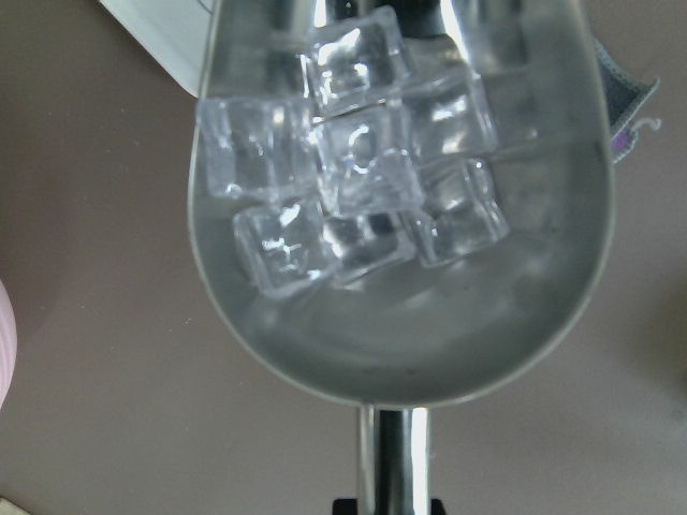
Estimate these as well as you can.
The trough at x=408, y=334 appears at a camera distance of 5.9in.
The distance from the camera to point x=320, y=456 is 15.0in.
Of point x=162, y=179 and point x=381, y=291, nearest the camera position is point x=381, y=291.
Comparing point x=329, y=324 and point x=132, y=409, the smaller distance from the camera belongs to point x=329, y=324.
